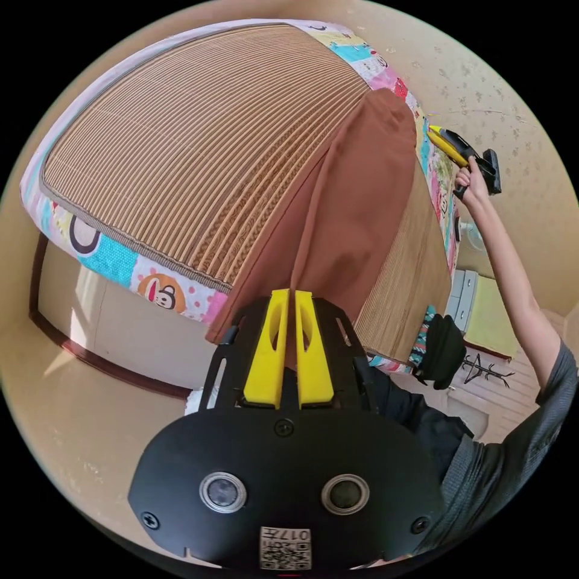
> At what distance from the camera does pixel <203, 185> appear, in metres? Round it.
0.18 m
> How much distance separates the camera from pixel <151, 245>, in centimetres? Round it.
16 cm
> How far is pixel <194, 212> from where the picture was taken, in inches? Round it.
7 in
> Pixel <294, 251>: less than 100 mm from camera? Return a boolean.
false
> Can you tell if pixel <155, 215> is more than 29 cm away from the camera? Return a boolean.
false
